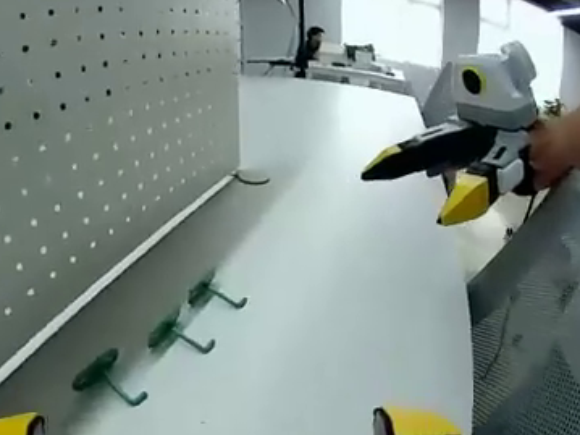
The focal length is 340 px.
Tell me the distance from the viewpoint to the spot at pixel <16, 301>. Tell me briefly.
Approximately 19.2 centimeters.

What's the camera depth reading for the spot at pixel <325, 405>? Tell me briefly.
21.6 centimeters.

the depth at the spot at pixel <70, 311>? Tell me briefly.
I'd estimate 25.0 centimeters.

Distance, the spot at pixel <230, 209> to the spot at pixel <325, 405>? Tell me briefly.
It's about 29.5 centimeters.

